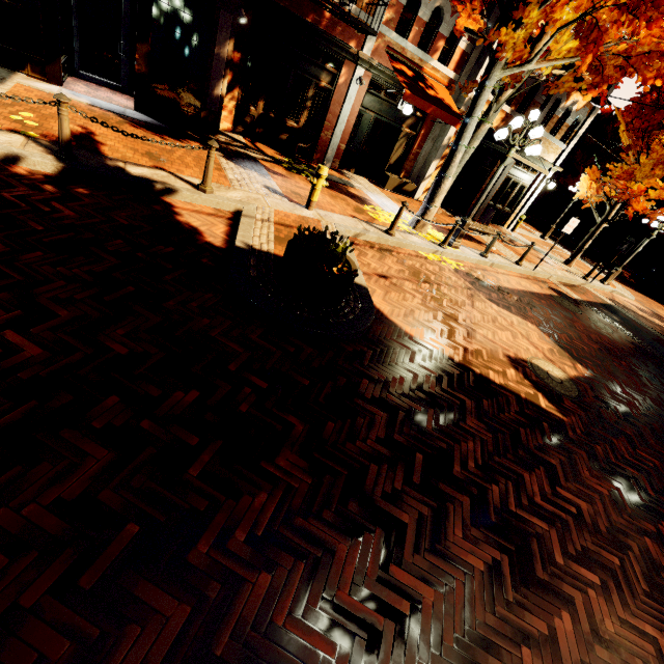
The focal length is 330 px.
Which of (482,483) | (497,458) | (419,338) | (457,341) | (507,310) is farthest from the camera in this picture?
(507,310)

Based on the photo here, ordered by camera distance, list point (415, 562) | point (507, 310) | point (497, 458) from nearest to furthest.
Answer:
point (415, 562) → point (497, 458) → point (507, 310)

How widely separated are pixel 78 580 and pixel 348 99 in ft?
42.7

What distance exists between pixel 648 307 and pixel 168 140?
22019 mm

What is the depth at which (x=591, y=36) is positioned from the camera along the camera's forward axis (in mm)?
5977

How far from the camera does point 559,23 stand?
659 centimetres

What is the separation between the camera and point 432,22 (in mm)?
10727

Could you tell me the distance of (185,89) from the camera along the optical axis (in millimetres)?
8516

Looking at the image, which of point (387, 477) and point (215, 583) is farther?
point (387, 477)

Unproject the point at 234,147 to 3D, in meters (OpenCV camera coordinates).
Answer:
(-2.71, -5.14, 9.27)

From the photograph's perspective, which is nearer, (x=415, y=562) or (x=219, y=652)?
(x=219, y=652)

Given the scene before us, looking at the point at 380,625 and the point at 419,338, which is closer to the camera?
the point at 380,625

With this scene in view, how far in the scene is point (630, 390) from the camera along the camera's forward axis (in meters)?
6.95

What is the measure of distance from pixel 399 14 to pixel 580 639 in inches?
559

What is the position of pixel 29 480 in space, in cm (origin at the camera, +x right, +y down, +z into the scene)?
(-183, 90, 201)

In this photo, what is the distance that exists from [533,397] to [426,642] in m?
4.04

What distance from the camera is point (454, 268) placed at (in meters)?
8.95

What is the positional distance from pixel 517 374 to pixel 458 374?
4.78 feet

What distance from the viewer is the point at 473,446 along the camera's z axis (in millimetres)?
3764

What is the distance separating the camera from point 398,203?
1210cm

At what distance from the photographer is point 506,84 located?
25.6 feet

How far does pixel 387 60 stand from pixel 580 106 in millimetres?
9688

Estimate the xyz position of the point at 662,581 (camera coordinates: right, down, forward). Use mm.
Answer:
(3287, 2482, 3303)
